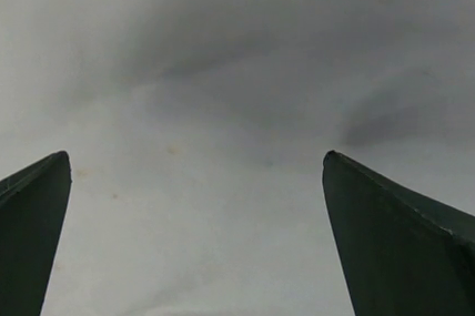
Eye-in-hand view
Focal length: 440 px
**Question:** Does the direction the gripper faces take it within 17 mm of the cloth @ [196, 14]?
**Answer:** No

